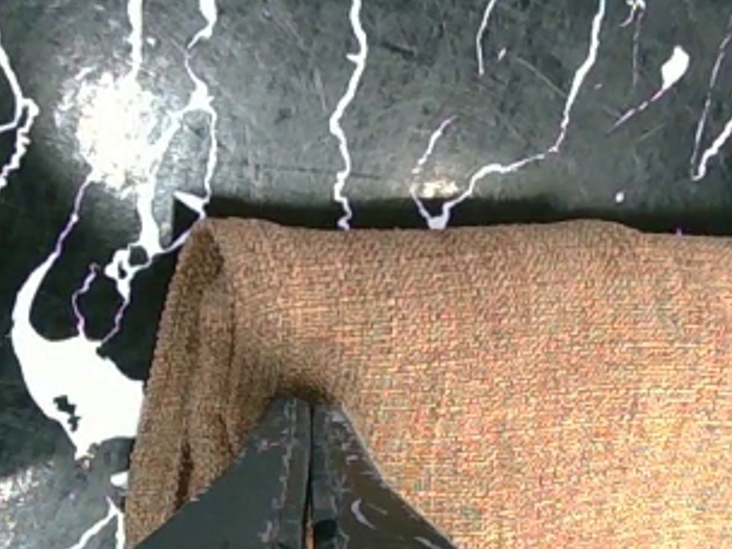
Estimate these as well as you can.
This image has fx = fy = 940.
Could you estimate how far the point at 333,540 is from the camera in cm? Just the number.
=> 9.1
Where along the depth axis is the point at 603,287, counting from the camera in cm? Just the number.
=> 15.7
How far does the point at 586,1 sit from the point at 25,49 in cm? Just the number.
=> 9.5
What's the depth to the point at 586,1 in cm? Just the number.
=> 16.7
